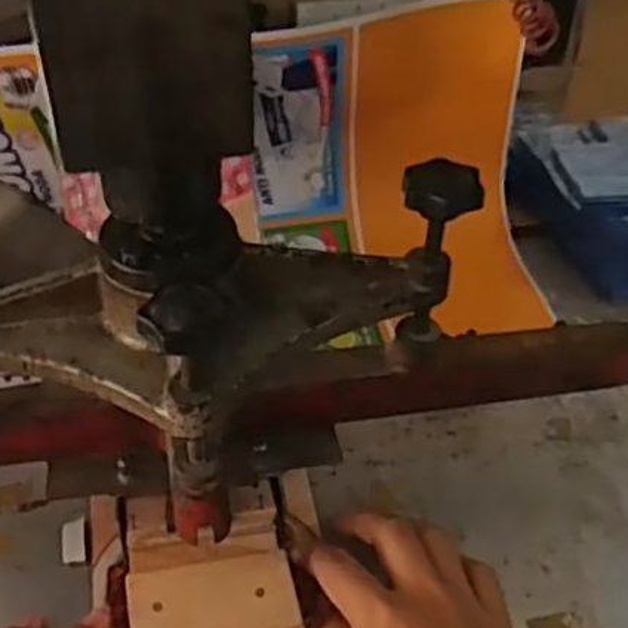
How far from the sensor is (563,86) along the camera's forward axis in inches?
30.60

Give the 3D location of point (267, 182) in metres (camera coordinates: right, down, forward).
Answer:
(-0.036, -0.098, 0.654)

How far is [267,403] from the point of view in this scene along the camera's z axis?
0.426 m

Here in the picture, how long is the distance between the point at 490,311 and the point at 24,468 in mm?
383

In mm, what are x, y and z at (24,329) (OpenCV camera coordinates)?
(-130, 7, 371)

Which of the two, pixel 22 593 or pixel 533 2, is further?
pixel 533 2

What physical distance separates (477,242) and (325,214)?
0.121 meters

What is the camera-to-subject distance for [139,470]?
1.419 feet

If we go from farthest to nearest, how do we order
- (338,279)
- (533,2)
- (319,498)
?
(533,2) → (319,498) → (338,279)

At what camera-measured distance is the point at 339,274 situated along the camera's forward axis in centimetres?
39.2

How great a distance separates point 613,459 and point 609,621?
0.362 ft

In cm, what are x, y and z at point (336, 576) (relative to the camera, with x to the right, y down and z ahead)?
(1.1, 12.4, 39.1)

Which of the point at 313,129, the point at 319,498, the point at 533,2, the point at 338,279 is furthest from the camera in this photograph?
the point at 313,129

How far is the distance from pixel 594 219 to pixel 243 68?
0.396m

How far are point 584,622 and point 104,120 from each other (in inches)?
13.04

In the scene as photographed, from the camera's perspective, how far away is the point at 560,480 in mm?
493

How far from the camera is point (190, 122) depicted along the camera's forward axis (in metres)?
0.308

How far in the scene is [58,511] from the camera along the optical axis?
466 mm

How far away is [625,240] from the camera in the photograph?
60.3 cm

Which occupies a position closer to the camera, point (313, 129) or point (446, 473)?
point (446, 473)

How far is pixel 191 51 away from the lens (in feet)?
0.945

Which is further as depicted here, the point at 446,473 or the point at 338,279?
the point at 446,473

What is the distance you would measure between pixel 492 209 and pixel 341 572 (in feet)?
1.197
